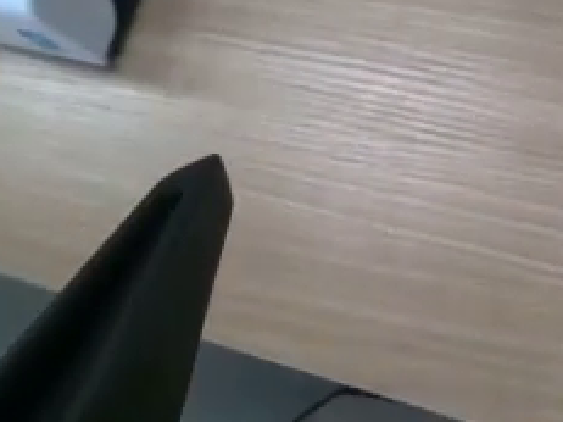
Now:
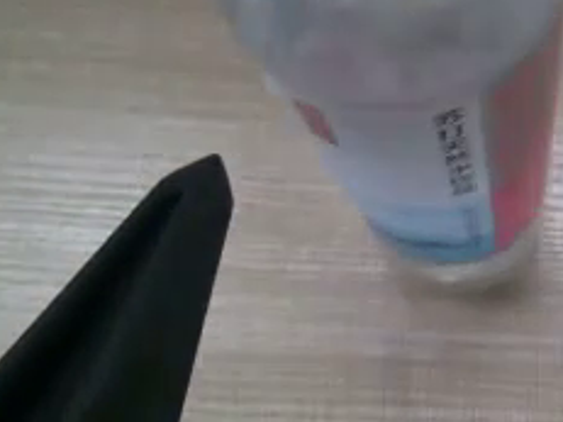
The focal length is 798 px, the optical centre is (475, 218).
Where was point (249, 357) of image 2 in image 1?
out of view
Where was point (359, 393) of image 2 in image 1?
out of view
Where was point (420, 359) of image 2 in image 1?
out of view
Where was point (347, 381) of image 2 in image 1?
out of view
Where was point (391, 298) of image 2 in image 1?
out of view
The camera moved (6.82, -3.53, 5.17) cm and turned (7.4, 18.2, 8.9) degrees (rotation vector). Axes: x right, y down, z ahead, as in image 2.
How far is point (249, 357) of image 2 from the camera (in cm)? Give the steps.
Same point in image 1: out of view, so can't triangulate
Depth by eye ~ 27.3 cm
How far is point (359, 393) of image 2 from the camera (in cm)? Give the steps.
Same point in image 1: out of view, so can't triangulate
Depth by eye ~ 26.9 cm
